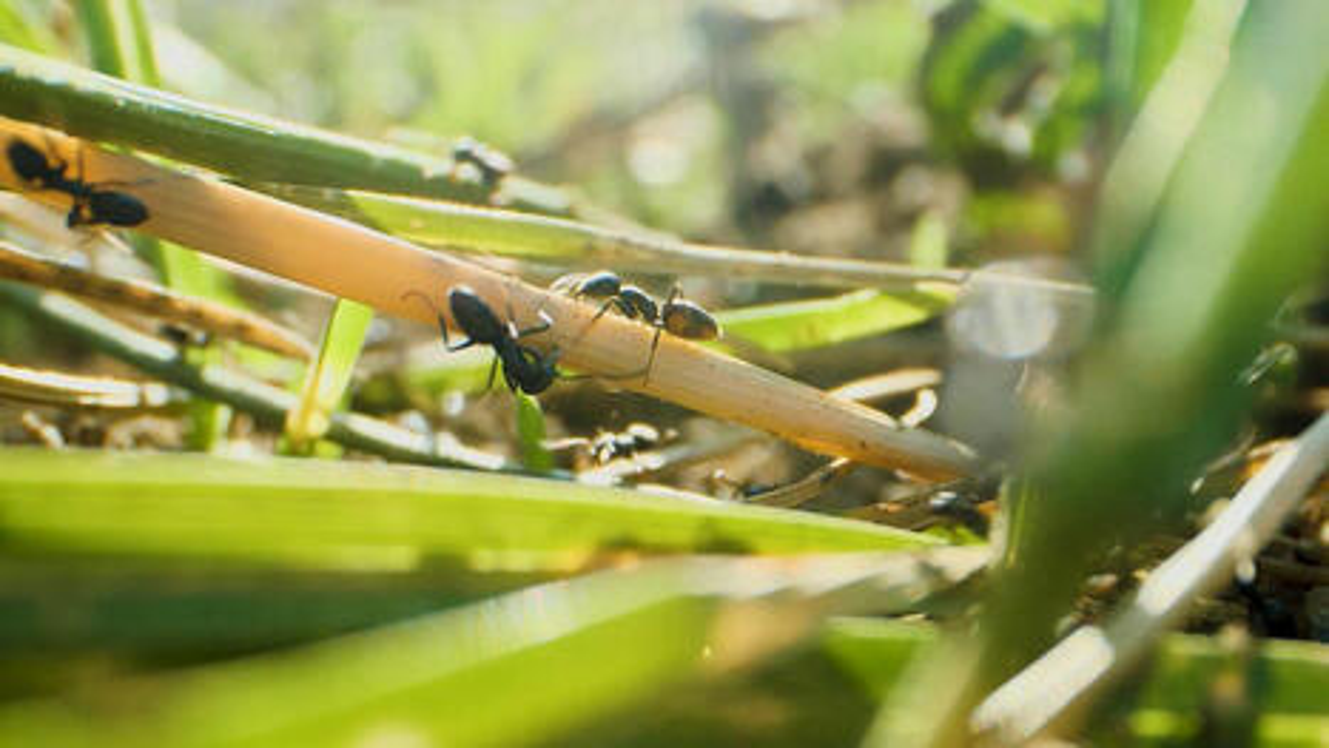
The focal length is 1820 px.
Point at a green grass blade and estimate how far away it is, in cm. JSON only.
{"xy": [832, 319], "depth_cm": 9.6}
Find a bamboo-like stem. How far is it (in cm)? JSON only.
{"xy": [624, 243], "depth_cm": 9.1}
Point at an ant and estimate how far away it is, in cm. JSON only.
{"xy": [644, 308], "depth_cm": 8.8}
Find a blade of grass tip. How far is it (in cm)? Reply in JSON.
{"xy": [328, 374], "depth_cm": 8.8}
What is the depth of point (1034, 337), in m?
0.10
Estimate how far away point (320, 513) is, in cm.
6.0
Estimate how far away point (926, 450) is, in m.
0.08
